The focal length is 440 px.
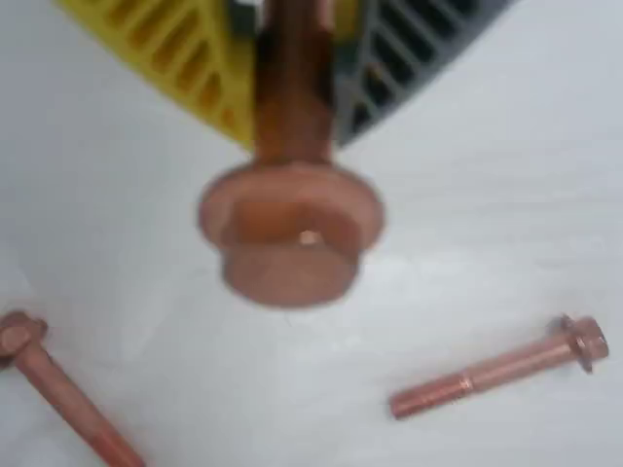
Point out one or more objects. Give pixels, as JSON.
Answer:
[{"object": "copper bolt", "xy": [290, 234]}]

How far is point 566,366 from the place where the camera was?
213 millimetres
